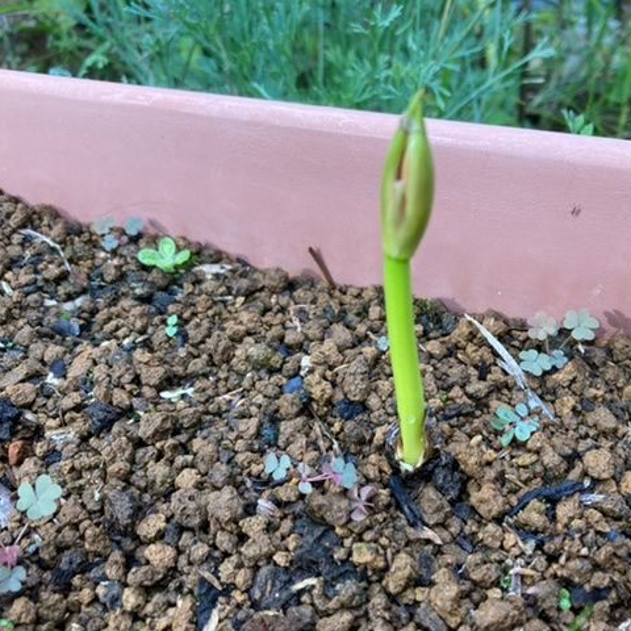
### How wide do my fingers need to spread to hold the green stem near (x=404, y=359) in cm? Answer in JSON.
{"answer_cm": 0.8}

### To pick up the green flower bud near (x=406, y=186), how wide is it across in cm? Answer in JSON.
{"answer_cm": 1.4}

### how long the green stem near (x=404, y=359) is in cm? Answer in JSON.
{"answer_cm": 6.5}

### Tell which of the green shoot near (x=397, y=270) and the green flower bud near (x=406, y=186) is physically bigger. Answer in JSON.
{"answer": "green shoot"}

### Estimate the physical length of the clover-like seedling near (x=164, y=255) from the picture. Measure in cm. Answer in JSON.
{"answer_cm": 2.2}

